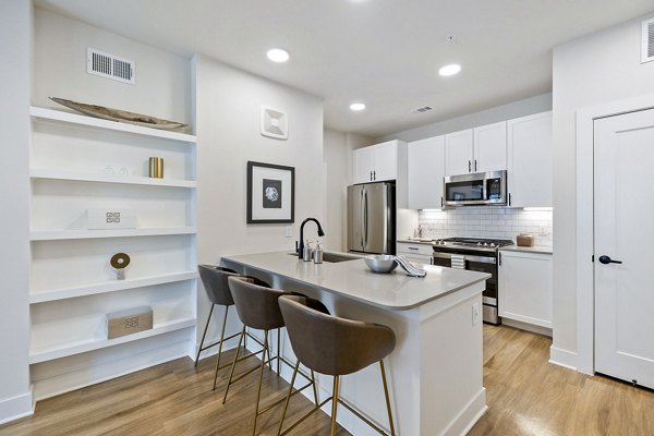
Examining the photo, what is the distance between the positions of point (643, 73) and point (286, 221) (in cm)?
320

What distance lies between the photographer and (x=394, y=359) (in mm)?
1584

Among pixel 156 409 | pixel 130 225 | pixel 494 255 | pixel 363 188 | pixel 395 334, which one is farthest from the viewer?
pixel 363 188

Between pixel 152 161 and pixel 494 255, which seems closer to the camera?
pixel 152 161

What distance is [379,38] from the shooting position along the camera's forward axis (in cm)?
247

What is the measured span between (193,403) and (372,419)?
4.07 feet

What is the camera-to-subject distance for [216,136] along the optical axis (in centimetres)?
281

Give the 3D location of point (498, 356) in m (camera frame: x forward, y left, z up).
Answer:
(2.75, -1.58, -1.28)

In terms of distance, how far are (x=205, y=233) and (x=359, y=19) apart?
218cm

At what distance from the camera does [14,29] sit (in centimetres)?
191

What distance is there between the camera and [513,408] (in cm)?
200

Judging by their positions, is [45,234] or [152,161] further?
[152,161]

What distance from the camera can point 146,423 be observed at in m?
1.86

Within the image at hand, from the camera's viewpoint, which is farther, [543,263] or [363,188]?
[363,188]

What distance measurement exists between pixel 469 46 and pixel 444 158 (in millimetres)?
1851

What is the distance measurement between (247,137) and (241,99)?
378 mm

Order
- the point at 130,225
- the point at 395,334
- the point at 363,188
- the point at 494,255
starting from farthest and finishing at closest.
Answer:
the point at 363,188, the point at 494,255, the point at 130,225, the point at 395,334

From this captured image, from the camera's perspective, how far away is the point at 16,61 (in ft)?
6.30

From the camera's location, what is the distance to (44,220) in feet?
7.04

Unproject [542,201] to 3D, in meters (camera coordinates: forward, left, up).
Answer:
(3.40, -2.46, 0.19)

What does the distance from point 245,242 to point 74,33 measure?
2.13 metres

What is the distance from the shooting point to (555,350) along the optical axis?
2.61 m

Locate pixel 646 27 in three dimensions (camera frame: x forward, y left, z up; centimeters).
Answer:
(217, -233, 138)
